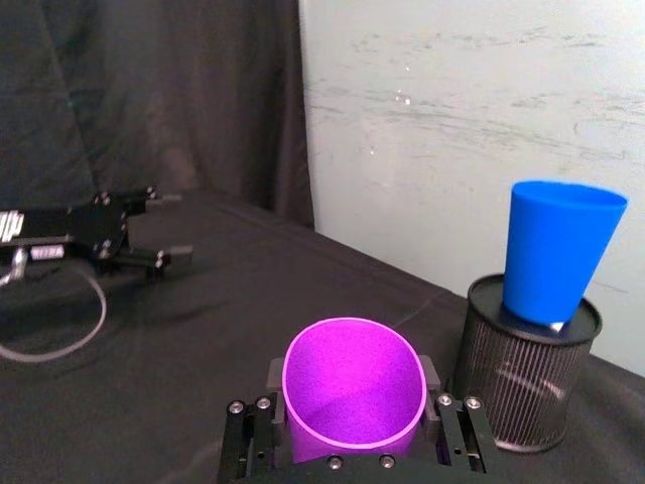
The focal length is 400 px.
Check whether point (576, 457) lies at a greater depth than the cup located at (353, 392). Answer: yes
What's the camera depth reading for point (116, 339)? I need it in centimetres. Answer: 38.1
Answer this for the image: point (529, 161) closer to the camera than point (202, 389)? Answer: no
